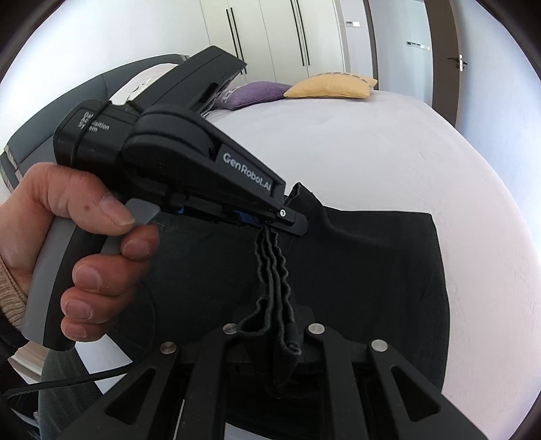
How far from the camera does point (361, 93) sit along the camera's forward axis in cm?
78.4

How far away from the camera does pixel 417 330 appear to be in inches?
4.84

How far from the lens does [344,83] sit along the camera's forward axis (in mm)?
808

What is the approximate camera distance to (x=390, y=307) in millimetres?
144

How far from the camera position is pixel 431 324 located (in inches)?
4.73

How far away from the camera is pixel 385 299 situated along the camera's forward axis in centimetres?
15.0

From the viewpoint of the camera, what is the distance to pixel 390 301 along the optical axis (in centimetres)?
14.8
